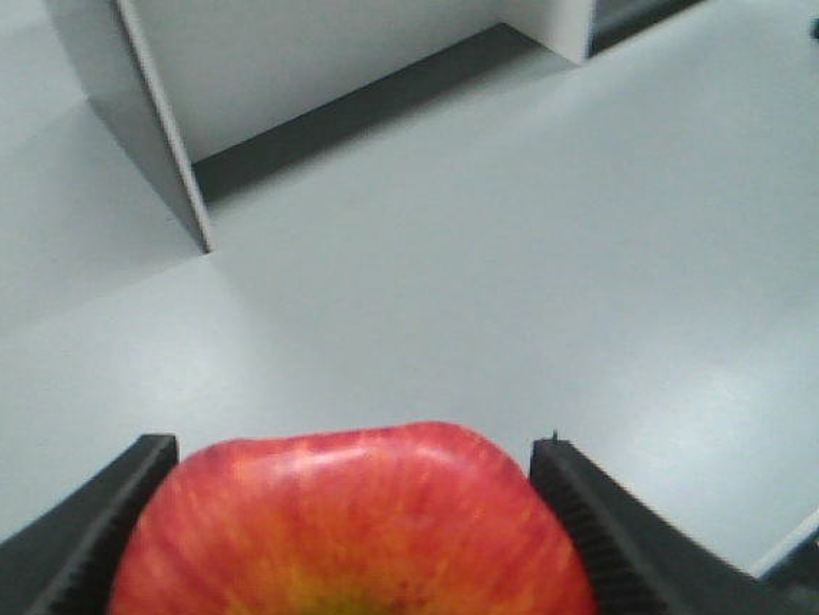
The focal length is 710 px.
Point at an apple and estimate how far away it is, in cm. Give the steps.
Position in the image: (395, 552)
Edge pixels: (127, 550), (574, 550)
Size in the image = 574 - 127 = 447 px
Real size ~ 5.8 cm
Depth = focal length * real size / size in the image = 710 * 5.8 / 447 = 9.2 cm
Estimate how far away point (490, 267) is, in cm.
151.7
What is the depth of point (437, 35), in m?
2.025
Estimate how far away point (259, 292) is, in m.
1.525
